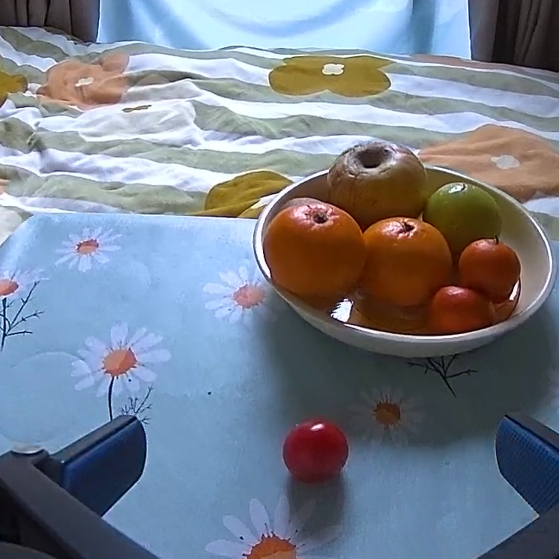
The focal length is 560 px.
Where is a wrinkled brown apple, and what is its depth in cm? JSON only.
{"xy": [376, 180], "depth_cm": 35.9}
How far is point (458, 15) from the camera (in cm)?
146.4
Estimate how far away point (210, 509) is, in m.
0.25
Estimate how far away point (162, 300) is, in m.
0.36
